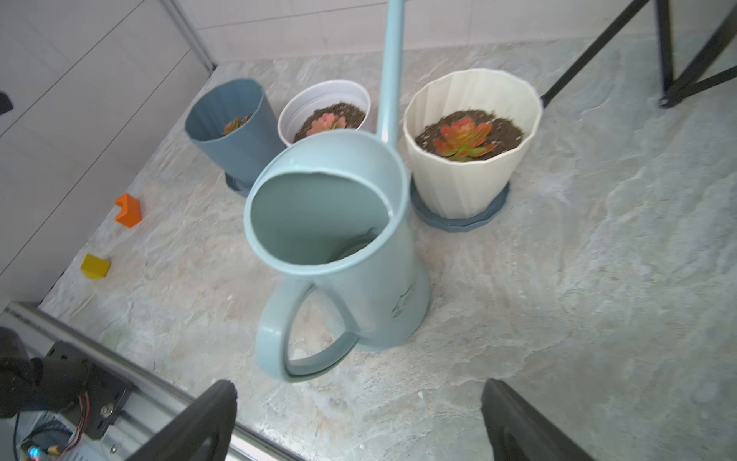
[INFO] closer to viewer the spot at pixel column 303, row 66 vs the spot at pixel column 650, row 131: spot at pixel column 650, row 131
[INFO] the spot at pixel column 336, row 351 or the spot at pixel column 129, row 354 in front: spot at pixel column 336, row 351
[INFO] camera depth of the spot at pixel column 479, row 251 (millimeters): 344
[INFO] depth at the spot at pixel column 96, row 328 (millimeters): 441
[INFO] depth to the spot at pixel column 238, row 236 (millimeters): 453
